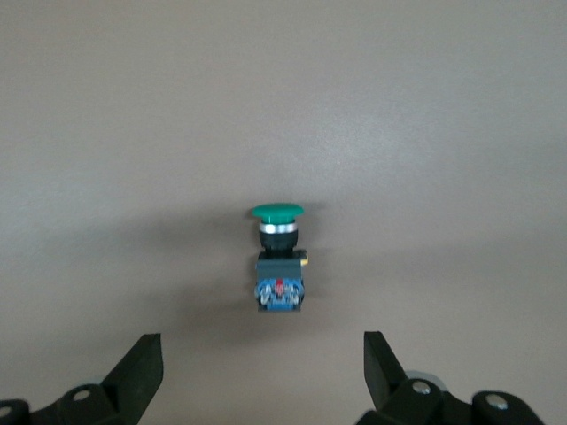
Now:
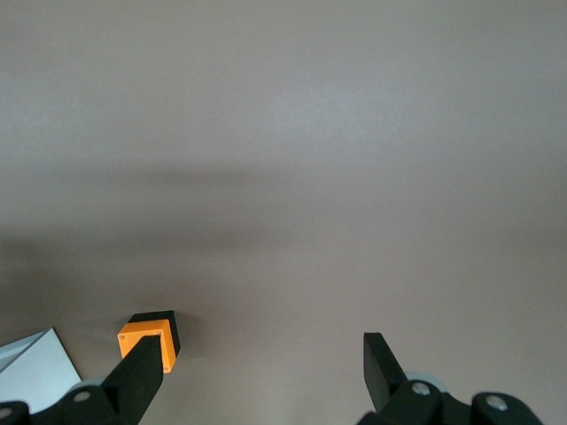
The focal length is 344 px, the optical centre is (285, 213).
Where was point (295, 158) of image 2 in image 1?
[369, 219]
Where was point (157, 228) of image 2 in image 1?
hidden
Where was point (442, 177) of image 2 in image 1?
out of view
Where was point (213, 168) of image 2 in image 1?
[217, 267]
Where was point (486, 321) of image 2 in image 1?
out of view
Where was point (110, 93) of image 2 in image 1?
[10, 167]
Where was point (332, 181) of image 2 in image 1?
[449, 248]
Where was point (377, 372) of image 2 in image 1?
on the gripper
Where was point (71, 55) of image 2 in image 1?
out of view
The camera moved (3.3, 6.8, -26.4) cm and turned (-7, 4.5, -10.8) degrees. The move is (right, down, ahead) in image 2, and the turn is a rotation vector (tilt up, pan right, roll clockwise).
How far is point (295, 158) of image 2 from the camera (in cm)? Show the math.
Same point in image 1: (369, 219)
Lens distortion: small
Corrected for the turn = (369, 219) rotated by (7, -4.5, 10.8) degrees = (343, 190)
Disparity in x = 343 - 295 = 48 px
Pixels from centre = 343 - 285 = 58 px
Depth = (focal length × move right - pixels from centre × move ahead) / disparity = (344 × 3.3 - 58 × (-26.4)) / 48 = (1135.2 - (-1531.2)) / 48 = 2666.4 / 48 = 55.6 cm
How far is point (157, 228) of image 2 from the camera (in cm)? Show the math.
Same point in image 1: hidden, so can't triangulate
Depth by eye ≈ 56.5 cm
